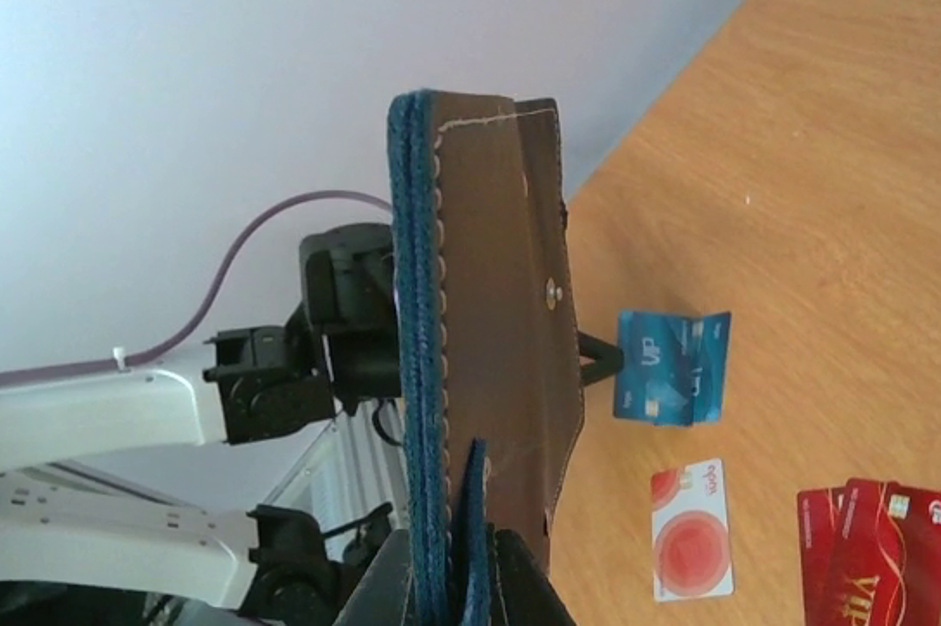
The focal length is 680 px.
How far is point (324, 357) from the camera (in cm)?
46.9
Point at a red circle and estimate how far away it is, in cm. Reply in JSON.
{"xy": [691, 545], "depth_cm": 42.4}
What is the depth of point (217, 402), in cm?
44.9
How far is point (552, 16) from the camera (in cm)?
68.9
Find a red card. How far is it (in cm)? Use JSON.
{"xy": [879, 606], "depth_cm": 33.1}
